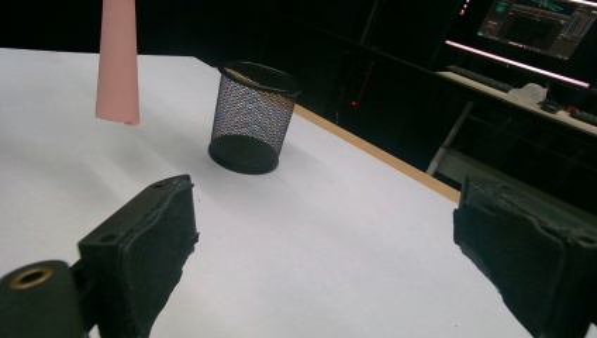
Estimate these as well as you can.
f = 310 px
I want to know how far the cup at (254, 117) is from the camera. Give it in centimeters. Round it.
30 centimeters

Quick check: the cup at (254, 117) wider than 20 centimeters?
No

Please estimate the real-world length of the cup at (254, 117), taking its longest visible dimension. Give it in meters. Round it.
0.13 meters

